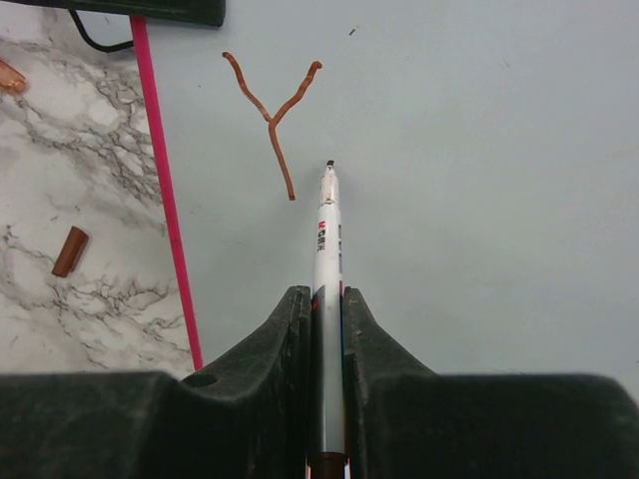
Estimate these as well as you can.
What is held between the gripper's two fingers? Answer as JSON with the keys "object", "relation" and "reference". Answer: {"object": "white marker", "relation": "between", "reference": "gripper fingers"}
What's the length of the vector from the point at column 581, row 324 to the white marker at column 325, row 239? Answer: about 200 millimetres
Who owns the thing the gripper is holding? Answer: The photo can't tell.
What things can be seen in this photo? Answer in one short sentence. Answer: A black gripper holding a white marker, a pale board with a pink edge and a brown Y-shaped line on it, brown pieces on a marbled surface, and a black object with a cable.
distance camera the white marker at column 325, row 239 Answer: about 159 millimetres
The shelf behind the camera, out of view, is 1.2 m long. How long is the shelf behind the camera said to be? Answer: 1.2 m
